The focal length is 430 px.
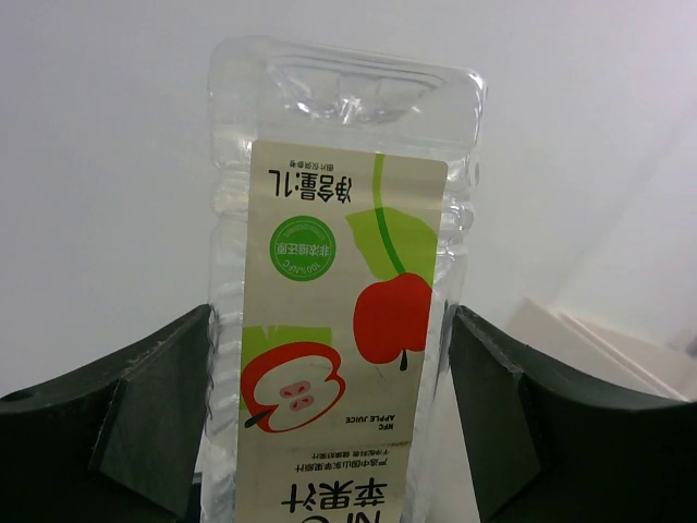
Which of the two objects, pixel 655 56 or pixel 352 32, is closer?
pixel 352 32

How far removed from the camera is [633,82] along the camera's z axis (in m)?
0.704

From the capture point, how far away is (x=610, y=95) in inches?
27.41

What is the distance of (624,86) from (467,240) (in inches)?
14.15

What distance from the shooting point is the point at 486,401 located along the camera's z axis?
0.351ft

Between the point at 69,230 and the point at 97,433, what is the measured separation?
460mm

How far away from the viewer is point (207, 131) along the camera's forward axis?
46.7cm

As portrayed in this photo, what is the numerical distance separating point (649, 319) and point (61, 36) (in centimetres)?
135.2

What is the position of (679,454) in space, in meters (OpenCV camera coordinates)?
(0.037, 0.022, 0.049)

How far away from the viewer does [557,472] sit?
0.071 meters

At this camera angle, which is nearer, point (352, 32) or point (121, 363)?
point (121, 363)

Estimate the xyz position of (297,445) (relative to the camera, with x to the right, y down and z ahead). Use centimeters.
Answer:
(-1.7, 5.6, 13.0)

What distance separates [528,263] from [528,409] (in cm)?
80.5

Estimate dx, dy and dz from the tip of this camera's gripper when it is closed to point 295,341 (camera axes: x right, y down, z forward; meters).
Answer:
(-0.010, 0.005, -0.025)

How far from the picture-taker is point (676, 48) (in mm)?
708

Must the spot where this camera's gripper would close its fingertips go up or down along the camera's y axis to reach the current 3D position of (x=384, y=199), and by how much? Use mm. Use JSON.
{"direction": "up", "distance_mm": 37}

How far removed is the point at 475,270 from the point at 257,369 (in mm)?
699

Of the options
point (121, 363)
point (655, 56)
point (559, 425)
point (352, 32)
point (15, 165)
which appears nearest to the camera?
point (559, 425)

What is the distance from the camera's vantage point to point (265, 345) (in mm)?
124

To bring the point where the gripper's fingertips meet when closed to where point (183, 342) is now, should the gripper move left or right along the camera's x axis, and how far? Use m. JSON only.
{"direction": "left", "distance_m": 0.039}

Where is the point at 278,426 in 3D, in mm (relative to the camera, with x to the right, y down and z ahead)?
(-22, 50, 128)

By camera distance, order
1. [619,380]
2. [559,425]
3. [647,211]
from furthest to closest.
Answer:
[647,211] > [619,380] > [559,425]

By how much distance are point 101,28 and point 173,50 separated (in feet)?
0.202

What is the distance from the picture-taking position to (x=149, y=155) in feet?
1.485

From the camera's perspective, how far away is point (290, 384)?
0.126 metres

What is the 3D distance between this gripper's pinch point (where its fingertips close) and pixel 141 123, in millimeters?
391

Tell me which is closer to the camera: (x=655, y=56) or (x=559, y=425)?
(x=559, y=425)
